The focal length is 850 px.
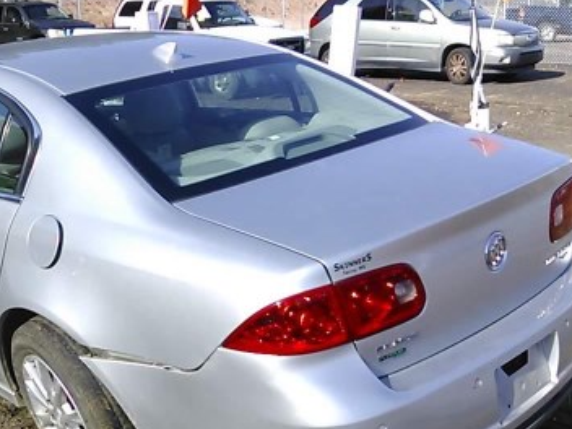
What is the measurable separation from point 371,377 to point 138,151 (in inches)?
45.8

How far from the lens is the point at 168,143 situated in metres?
3.10

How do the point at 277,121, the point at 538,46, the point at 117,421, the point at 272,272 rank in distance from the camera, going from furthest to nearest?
the point at 538,46, the point at 277,121, the point at 117,421, the point at 272,272

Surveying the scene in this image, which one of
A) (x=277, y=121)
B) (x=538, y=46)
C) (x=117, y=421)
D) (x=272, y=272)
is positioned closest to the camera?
(x=272, y=272)

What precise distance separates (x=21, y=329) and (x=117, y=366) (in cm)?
55

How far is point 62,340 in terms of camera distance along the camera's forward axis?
116 inches

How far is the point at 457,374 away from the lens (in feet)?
8.46

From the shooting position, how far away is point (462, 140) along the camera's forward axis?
340 centimetres

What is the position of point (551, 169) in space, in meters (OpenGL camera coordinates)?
(0.95, 0.16, -3.18)

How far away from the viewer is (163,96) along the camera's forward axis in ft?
11.0

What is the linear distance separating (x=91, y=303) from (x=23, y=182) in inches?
24.5

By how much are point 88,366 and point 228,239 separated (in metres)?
0.73

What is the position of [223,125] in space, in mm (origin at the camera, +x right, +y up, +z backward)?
(-244, 342, -3319)

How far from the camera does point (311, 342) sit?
2.38 metres

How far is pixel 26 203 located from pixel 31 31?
62.1ft

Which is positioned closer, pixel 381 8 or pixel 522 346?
pixel 522 346

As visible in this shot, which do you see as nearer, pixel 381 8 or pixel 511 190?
pixel 511 190

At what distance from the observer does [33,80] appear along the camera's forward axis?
335cm

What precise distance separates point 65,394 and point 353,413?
119cm

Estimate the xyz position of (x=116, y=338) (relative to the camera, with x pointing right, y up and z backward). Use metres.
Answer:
(-0.55, -0.40, -2.72)

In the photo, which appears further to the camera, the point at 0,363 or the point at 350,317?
the point at 0,363

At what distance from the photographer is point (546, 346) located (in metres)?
2.95

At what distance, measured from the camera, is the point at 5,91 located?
11.0ft
